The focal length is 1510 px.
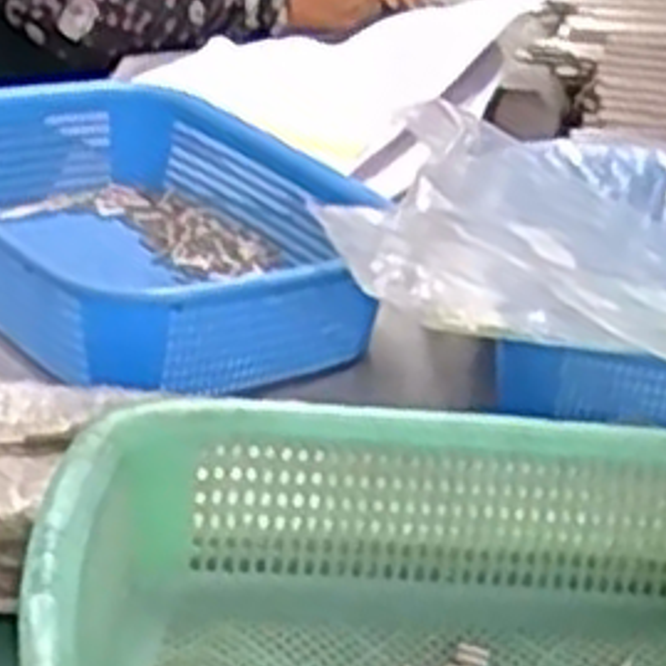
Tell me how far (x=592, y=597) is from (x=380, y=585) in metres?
0.084

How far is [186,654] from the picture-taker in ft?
1.761

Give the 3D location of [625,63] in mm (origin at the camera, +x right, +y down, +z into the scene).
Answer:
(229, -211, 1181)

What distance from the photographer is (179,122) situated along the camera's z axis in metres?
0.923

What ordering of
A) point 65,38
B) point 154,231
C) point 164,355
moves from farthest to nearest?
point 65,38
point 154,231
point 164,355

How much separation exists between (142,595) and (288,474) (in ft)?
0.229

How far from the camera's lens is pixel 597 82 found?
1.162 meters

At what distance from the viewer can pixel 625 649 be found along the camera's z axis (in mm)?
566

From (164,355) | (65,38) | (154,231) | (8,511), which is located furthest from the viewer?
(65,38)

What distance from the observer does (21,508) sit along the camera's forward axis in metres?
0.572

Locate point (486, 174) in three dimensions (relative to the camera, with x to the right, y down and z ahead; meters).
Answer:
(0.082, -0.084, 0.801)

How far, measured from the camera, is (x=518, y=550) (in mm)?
582

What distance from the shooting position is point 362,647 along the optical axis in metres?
0.559

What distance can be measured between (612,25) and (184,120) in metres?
0.471

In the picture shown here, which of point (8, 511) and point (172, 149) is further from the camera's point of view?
point (172, 149)

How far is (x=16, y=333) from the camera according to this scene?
0.755 metres

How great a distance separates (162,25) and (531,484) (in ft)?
2.481

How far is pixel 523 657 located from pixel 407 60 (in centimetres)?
73.0

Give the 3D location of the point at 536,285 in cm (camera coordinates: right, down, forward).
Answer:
(9.3, -2.1, 68.6)

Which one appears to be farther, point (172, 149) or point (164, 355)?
point (172, 149)

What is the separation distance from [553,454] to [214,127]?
400mm

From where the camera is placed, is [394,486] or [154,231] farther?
[154,231]

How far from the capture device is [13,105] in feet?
2.942
